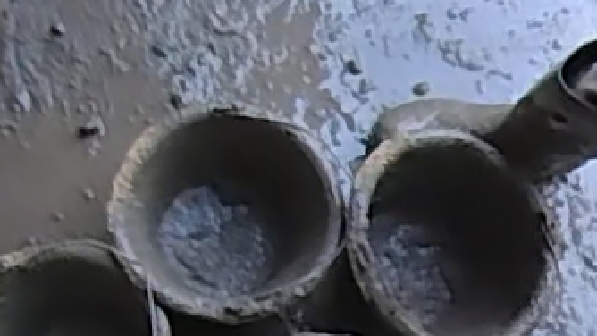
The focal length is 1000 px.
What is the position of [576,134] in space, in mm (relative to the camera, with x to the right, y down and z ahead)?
(290, -35, 1056)

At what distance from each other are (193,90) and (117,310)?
0.313 metres

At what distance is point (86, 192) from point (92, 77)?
0.163 metres

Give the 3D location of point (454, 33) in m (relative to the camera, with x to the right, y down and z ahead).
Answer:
(0.217, -0.188, 1.394)

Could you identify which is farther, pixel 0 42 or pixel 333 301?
pixel 0 42

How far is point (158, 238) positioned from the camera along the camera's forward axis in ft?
4.147

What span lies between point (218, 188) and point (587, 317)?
0.487 meters

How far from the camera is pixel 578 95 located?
98.3cm

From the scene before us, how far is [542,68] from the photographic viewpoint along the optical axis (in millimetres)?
1379

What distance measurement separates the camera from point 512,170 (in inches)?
46.29

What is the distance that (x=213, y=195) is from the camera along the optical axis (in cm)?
126.9

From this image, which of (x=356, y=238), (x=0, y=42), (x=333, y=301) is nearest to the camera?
(x=356, y=238)

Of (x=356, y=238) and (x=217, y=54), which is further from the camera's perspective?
(x=217, y=54)

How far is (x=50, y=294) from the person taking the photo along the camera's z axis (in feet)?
3.996

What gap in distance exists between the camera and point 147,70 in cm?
136.5

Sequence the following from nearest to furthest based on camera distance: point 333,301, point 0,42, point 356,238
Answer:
point 356,238 < point 333,301 < point 0,42

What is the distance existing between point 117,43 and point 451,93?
18.32 inches

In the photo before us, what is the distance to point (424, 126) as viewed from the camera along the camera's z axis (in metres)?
1.229

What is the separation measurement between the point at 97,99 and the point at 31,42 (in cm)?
12.9

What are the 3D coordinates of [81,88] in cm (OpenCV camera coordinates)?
(-29.8, -10.9, 135.3)

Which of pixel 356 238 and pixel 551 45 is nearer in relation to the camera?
pixel 356 238

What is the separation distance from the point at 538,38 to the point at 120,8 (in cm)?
58.6

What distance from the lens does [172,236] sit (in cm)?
126.5
